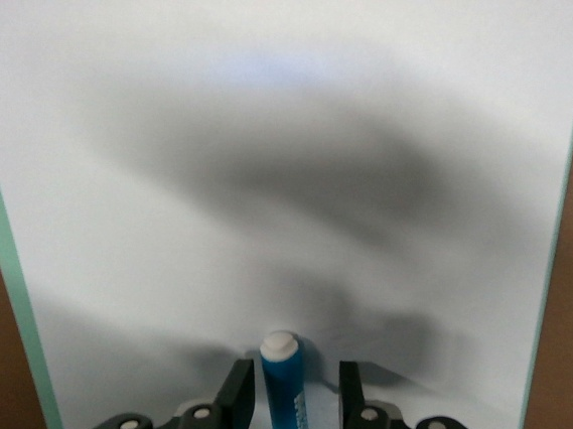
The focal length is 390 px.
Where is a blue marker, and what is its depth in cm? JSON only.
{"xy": [280, 351], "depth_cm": 15.0}
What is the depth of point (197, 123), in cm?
13.9
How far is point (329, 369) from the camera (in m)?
0.17
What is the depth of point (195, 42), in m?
0.13
